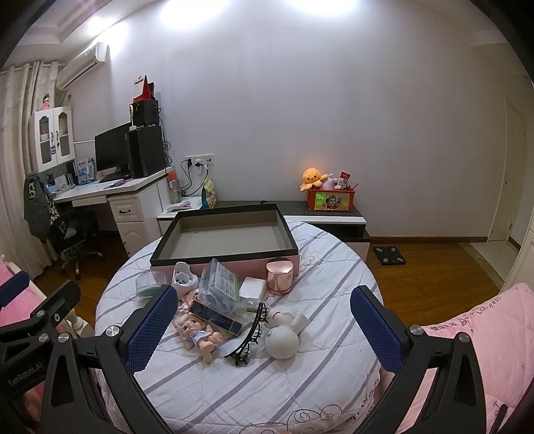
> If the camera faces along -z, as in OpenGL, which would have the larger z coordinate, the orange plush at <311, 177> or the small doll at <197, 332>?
the small doll
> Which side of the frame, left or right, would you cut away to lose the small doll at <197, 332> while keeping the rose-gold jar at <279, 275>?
left
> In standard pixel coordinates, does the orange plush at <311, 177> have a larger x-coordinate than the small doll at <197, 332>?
yes
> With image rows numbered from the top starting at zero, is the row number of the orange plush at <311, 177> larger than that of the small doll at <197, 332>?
no
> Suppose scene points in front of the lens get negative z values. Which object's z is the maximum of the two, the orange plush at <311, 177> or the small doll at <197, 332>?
the small doll
